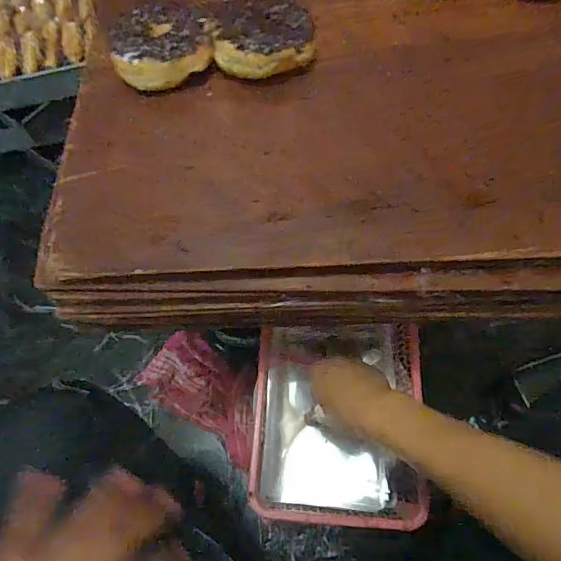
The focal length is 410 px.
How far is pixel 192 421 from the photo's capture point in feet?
2.323

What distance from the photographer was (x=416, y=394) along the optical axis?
1.638ft

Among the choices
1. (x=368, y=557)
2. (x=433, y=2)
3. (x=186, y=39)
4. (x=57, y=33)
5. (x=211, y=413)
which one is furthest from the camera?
(x=57, y=33)

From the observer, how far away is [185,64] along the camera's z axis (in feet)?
1.324

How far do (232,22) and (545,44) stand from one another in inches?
11.84

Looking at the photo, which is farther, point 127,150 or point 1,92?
point 1,92

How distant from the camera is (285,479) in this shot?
1.564ft

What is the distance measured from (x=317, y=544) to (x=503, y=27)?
70.6cm

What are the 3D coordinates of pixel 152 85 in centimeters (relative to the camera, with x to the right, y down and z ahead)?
(-12.6, -18.8, 41.5)

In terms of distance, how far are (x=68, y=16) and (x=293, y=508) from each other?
939mm

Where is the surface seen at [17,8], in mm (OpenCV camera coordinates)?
(-508, -519, 820)

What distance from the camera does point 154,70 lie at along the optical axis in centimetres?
40.5

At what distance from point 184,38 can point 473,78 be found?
282 mm

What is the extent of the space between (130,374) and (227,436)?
0.232 meters

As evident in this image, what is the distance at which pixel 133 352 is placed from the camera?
804 millimetres

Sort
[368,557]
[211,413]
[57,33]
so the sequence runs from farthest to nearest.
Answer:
[57,33] > [211,413] > [368,557]

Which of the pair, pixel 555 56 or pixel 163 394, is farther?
pixel 163 394

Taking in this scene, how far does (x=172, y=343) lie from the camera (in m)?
0.781

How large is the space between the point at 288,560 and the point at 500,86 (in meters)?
0.676

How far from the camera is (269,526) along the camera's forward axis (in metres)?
0.634

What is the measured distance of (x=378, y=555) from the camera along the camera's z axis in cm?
60.5

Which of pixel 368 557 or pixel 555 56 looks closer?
pixel 555 56

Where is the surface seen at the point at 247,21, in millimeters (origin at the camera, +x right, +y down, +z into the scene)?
(-33, -245, 413)
